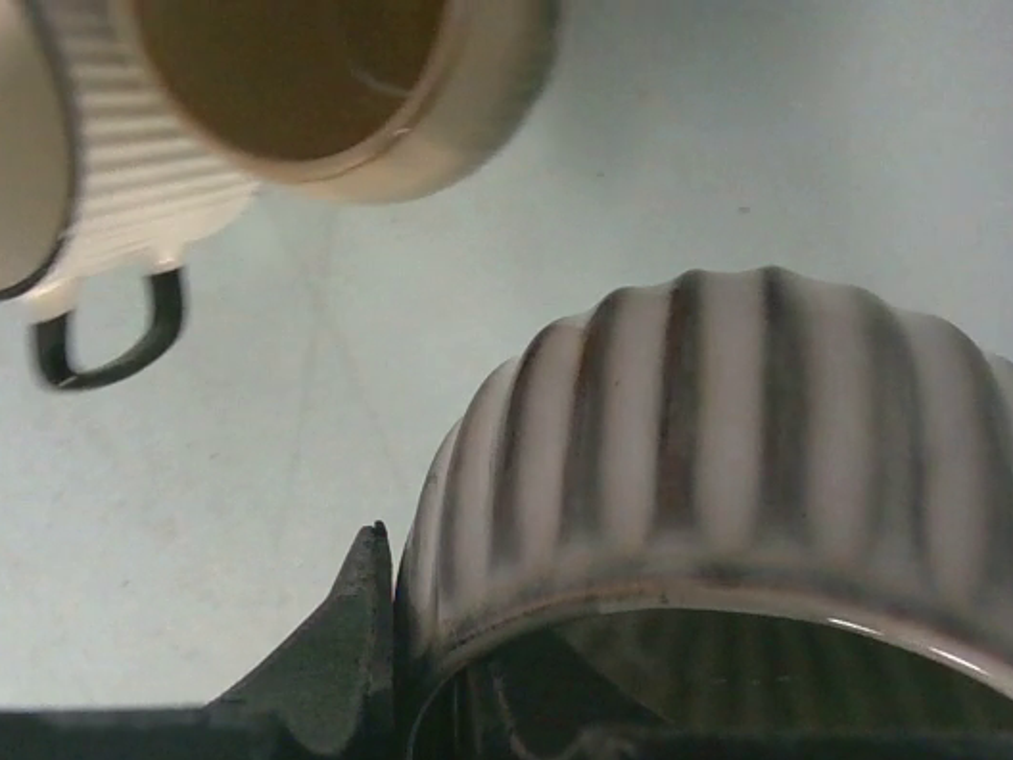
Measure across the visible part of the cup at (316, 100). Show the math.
Actual size ≈ 8.3 cm
Edges: (173, 100), (532, 100)
Apparent size = 532 - 173 = 359 px
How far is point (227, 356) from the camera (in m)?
0.317
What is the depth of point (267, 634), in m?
0.368
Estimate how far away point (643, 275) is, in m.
0.255
